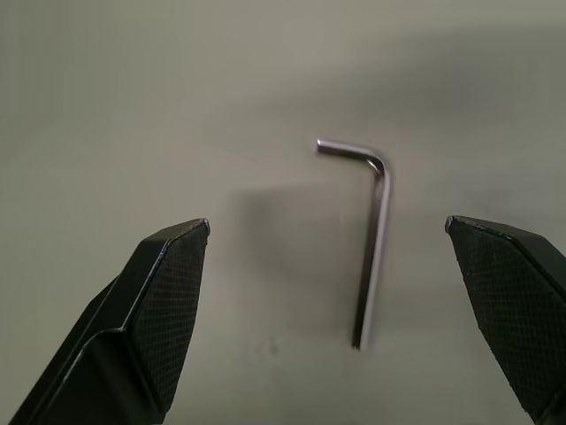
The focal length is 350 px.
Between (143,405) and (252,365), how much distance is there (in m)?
0.06

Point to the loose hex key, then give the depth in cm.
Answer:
(371, 239), 12.1 cm

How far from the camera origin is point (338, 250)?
123 millimetres

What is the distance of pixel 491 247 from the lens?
0.258 feet

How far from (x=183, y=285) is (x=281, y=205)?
55 mm

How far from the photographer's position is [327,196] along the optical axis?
0.412ft

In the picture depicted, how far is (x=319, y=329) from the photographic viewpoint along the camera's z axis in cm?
11.9

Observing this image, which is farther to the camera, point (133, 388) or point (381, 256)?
point (381, 256)

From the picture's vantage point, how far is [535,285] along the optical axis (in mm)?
66

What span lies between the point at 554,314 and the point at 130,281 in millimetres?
77

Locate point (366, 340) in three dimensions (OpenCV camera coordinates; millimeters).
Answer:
(30, 43, 117)

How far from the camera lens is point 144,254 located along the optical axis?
7.0cm

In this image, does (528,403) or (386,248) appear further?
(386,248)

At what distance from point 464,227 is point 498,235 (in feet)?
0.05

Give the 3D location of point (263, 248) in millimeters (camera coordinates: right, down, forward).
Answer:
(-5, 13, 124)

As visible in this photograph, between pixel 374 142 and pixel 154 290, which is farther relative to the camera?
pixel 374 142

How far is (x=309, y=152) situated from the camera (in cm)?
12.7

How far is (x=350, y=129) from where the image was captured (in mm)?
126
